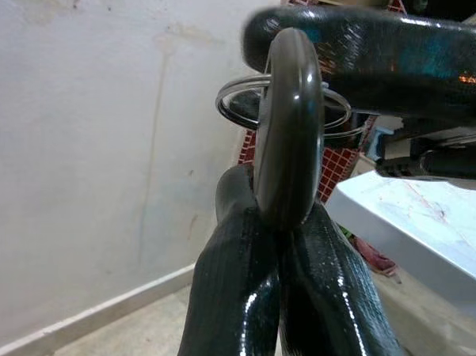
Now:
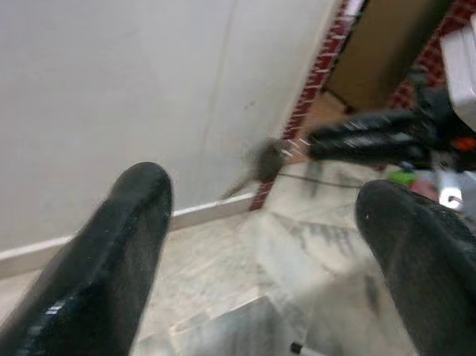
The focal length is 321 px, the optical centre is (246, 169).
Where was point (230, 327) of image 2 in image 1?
out of view
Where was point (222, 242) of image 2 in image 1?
[176, 322]
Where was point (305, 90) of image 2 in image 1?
[243, 151]
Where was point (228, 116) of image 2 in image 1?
[167, 187]
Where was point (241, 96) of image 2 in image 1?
[179, 165]
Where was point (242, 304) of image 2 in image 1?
out of view
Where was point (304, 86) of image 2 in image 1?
[242, 147]
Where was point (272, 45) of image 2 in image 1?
[204, 112]
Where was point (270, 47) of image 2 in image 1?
[202, 114]
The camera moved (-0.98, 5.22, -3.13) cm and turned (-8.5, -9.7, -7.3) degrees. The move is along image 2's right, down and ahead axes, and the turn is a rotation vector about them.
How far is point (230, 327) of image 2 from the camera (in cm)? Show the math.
In image 1: out of view, so can't triangulate
Estimated depth ~ 91.6 cm
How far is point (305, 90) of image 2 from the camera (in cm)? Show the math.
In image 1: (243, 151)
Lens distortion: small
Without the rotation = (243, 151) rotated by (8.5, 9.7, 7.3) degrees = (304, 105)
Shift in y = 105 - 90 = 15 px
Pixels from centre = 105 - 169 = -64 px
Depth = (focal length * move down - pixels from centre * move ahead) / shift = (321 * 5.22 - (-64) * (-3.13)) / 15 = (1675.62 - 200.32) / 15 = 1475.3 / 15 = 98.4 cm
